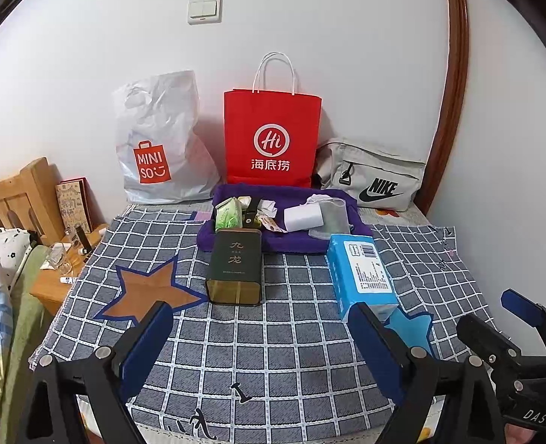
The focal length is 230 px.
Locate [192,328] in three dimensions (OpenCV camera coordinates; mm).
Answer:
(-117, 155, 296)

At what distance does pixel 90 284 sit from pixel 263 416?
1.187 ft

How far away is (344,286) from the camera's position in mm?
327

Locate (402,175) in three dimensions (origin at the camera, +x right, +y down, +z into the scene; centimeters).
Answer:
(38.0, -14.2, 59.0)

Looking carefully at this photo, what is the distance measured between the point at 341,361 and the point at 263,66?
67.7cm

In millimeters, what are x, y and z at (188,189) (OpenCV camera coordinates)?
(-203, -81, 528)

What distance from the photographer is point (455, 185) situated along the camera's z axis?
61.5cm

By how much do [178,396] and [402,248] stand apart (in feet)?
1.799

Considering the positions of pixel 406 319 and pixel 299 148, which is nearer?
pixel 406 319

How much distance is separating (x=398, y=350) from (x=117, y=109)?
590 millimetres

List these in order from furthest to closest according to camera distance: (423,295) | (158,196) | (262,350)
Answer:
(158,196) → (423,295) → (262,350)

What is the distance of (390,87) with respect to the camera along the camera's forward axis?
1.845 feet

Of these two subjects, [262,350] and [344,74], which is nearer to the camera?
[262,350]

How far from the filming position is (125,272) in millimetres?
355

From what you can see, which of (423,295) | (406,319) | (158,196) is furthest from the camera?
(158,196)

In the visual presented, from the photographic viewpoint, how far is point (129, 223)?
0.464 metres

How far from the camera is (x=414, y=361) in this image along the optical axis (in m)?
0.060

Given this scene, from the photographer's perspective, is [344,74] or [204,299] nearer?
[204,299]

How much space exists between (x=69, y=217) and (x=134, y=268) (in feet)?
1.983

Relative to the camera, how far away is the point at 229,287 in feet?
1.033

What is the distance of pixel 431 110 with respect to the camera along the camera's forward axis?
0.599 metres

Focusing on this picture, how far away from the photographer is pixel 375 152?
567 mm

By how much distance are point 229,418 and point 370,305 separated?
246 millimetres
